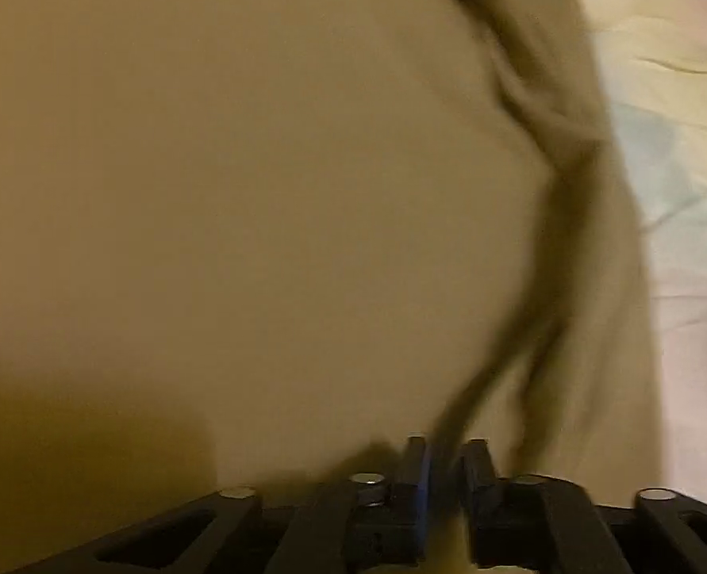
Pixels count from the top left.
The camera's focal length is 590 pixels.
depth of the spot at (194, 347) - 151 millimeters
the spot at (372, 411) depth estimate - 164 millimeters
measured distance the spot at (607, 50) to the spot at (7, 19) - 403 millimeters
